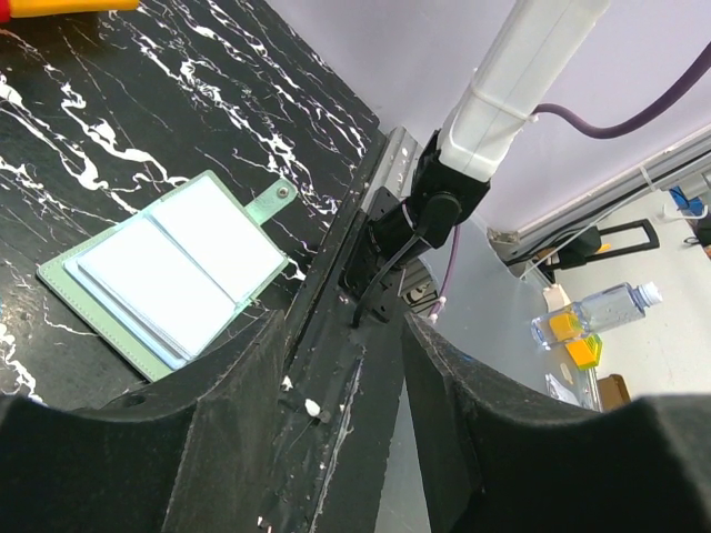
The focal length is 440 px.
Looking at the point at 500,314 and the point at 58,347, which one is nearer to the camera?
the point at 58,347

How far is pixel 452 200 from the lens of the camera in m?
0.411

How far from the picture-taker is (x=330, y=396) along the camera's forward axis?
366mm

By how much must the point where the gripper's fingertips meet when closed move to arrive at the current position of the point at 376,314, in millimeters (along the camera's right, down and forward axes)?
(31, 28, 300)

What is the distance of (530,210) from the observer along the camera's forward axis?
0.753 m

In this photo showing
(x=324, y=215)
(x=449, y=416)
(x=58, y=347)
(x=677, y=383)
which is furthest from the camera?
(x=677, y=383)

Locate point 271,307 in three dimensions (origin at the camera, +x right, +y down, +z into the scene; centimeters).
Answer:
(-6.3, 3.1, 36.3)

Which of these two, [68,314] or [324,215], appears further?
[324,215]

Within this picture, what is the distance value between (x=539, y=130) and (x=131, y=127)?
1.878 ft

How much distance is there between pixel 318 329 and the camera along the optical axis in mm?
393

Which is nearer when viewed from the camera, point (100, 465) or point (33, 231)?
point (100, 465)

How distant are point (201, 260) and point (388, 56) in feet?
1.561

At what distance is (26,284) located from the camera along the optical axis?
24.8cm

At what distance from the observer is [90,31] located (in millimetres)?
367

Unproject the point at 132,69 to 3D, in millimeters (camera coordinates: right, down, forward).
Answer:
(-190, -177, 380)

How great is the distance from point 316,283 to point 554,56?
27.2 cm

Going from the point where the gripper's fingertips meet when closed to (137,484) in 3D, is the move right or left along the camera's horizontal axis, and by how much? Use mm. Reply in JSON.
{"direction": "left", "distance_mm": 24}

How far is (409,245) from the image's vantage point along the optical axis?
18.25 inches

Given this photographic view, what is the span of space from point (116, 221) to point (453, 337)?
393mm

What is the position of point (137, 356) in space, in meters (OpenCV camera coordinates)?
(-0.130, 0.054, 0.266)

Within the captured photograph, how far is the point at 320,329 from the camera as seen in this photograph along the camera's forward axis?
395 mm

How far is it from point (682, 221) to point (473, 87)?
301.2 centimetres

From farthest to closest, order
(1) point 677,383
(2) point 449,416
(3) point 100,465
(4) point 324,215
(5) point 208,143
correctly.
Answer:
(1) point 677,383, (4) point 324,215, (5) point 208,143, (2) point 449,416, (3) point 100,465

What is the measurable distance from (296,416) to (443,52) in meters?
0.545

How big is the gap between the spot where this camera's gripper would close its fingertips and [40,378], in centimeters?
18.8

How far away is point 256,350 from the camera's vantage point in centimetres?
10.4

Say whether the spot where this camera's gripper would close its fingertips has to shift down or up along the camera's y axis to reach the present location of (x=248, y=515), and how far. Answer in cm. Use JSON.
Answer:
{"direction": "down", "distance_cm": 3.7}
